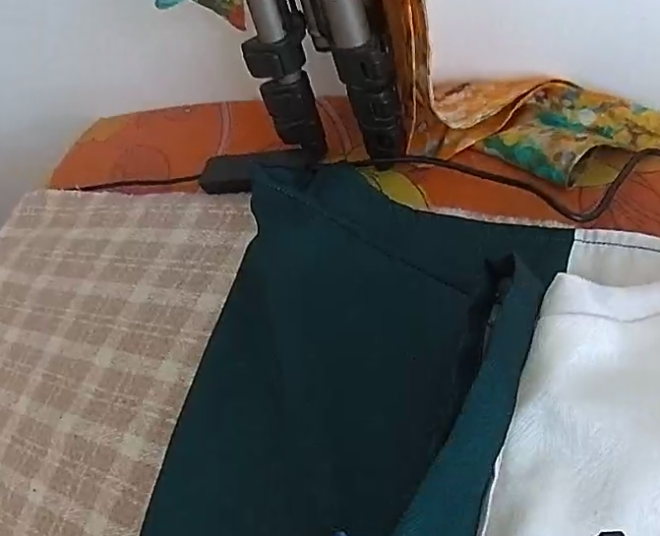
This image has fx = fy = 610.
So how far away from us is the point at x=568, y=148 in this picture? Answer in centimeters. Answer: Roughly 26.7cm.
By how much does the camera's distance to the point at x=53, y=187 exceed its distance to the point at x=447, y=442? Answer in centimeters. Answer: Roughly 25.0cm.
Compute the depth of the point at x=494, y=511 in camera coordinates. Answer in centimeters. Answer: Roughly 17.6cm.
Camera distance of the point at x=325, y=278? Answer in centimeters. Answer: Roughly 25.2cm.
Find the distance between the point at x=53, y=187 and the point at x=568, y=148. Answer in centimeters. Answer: Roughly 36.9cm.
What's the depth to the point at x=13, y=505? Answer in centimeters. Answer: Roughly 26.2cm.
